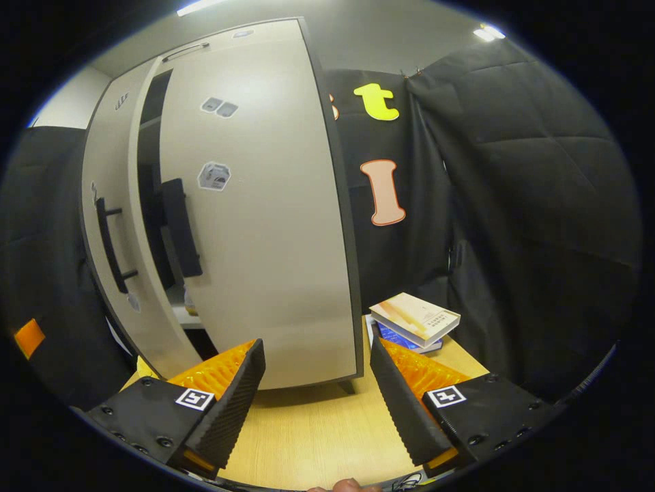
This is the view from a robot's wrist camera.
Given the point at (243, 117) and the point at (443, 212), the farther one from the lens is the point at (443, 212).
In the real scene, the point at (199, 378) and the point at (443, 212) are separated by 100.7 cm, point to point.
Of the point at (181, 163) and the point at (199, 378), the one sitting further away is the point at (181, 163).
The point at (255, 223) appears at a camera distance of 26.7 cm.
